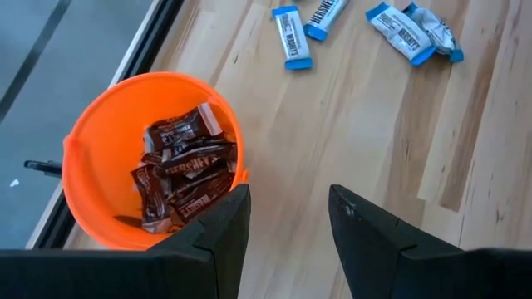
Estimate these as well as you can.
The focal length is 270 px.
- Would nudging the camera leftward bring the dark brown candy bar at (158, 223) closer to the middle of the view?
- yes
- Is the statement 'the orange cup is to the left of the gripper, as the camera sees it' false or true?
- true
